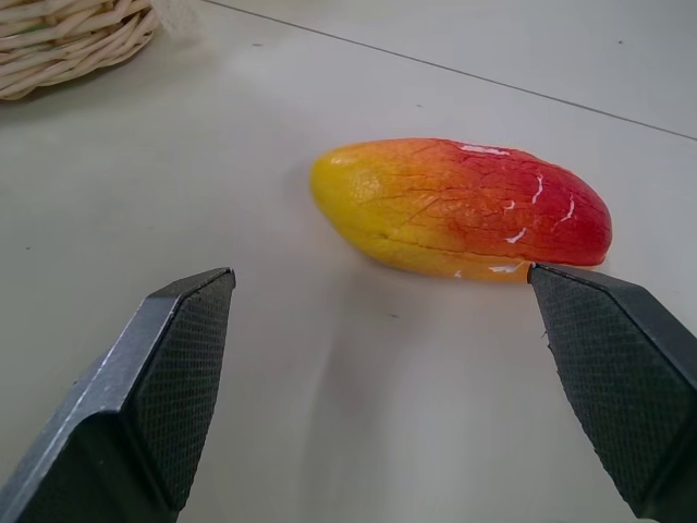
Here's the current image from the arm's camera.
Before I go further, how long is the mango? Roughly is fine.

about 0.11m

Teleop here, how wide is the mango so I can set the jaws? Roughly is fine.

about 0.05m

